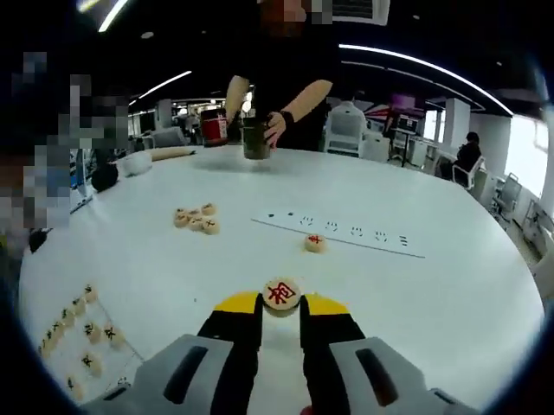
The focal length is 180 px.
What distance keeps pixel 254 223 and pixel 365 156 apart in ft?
8.48

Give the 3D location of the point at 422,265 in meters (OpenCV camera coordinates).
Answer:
(0.210, 0.083, 0.200)

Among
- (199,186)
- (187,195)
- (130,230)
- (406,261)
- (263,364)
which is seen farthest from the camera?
(199,186)

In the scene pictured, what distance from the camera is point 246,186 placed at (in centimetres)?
44.3

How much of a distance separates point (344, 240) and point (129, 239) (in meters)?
0.37

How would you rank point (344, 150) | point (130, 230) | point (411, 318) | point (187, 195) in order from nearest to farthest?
point (411, 318) < point (130, 230) < point (187, 195) < point (344, 150)

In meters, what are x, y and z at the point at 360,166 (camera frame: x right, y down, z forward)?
(0.301, -0.162, 0.629)

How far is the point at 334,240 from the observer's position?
0.864ft

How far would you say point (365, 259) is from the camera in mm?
225

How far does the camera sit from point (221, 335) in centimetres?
6.1

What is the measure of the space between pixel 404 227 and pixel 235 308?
32.5 centimetres

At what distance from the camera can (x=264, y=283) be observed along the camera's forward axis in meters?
0.20

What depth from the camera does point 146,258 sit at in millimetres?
214

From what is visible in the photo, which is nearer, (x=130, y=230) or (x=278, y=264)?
(x=278, y=264)

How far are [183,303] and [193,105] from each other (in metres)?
5.54

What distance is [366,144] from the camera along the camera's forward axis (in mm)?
2325

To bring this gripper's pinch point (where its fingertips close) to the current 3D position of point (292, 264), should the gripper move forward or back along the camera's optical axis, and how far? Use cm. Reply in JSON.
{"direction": "forward", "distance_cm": 9.4}

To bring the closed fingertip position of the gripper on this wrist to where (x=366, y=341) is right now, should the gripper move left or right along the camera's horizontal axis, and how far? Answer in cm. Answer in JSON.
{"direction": "right", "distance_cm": 2.4}

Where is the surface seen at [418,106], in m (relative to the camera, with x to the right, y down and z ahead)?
(2.045, -1.524, 1.805)

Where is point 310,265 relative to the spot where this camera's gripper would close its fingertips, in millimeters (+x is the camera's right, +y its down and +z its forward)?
(26, 15, 92)

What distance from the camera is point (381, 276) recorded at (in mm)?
196

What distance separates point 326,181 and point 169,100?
5705 mm

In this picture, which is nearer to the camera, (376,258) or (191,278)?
(191,278)

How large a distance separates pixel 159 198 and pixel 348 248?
43.3 cm

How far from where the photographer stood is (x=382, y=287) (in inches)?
7.12

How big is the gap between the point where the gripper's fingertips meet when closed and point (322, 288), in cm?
7.8

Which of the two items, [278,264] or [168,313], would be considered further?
[278,264]
